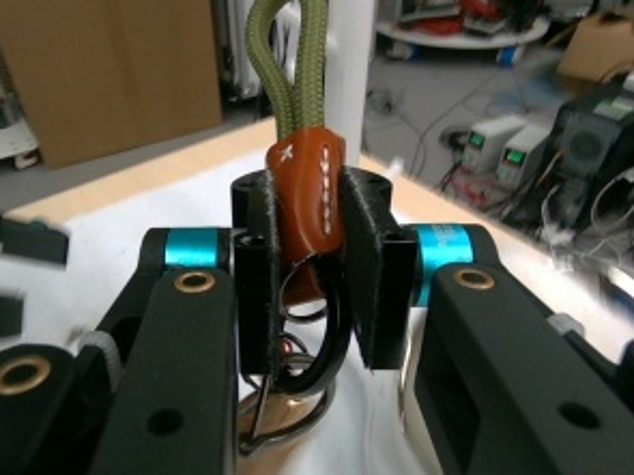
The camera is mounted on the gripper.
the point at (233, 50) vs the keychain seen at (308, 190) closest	The keychain seen at (308, 190).
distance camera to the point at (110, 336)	2.8in.
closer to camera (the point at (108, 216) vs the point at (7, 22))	The point at (108, 216).
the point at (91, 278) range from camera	14.0in.
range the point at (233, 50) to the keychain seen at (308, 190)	78.2in.
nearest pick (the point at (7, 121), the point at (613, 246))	The point at (613, 246).
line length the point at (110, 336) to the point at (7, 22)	66.0in.
